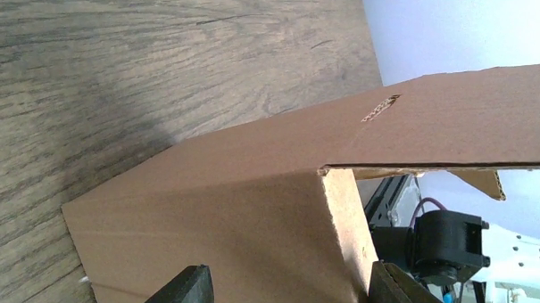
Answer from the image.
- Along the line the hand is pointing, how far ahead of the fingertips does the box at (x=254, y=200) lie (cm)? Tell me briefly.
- About 1.4cm along the axis.
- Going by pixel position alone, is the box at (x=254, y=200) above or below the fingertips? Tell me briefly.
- In the picture, the box at (x=254, y=200) is above the fingertips.
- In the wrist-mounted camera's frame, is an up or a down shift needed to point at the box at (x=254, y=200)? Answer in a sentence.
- Shift up.
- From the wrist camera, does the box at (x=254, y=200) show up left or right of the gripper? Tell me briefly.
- Left for the box at (x=254, y=200).
